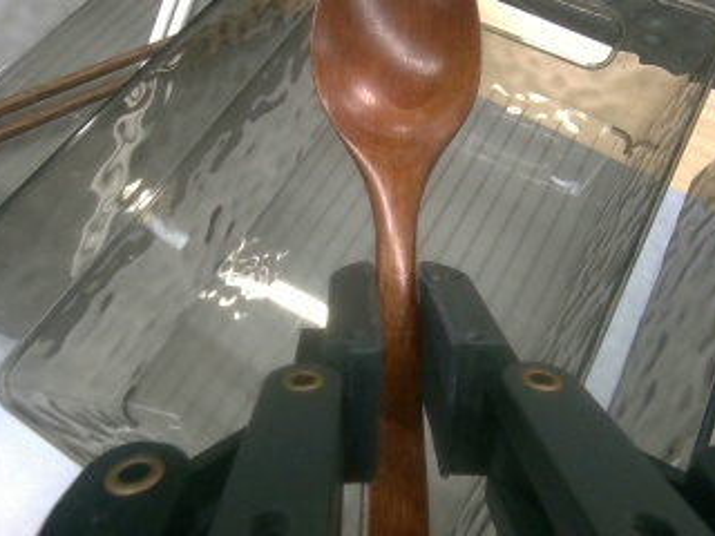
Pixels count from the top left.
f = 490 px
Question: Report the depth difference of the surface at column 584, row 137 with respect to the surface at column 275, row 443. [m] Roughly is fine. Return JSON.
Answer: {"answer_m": 0.20}

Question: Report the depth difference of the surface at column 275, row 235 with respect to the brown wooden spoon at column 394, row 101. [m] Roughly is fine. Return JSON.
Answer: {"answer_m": 0.16}

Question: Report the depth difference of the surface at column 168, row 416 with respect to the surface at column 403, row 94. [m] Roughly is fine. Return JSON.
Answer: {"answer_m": 0.13}

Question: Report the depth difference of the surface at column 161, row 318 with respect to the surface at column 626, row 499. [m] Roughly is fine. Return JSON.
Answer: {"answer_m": 0.16}

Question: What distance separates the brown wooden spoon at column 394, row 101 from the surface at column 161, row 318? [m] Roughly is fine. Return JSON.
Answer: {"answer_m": 0.17}

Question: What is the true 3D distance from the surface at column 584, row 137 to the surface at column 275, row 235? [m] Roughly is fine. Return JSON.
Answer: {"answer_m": 0.17}

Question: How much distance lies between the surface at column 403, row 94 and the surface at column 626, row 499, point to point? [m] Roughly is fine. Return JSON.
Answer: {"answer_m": 0.07}

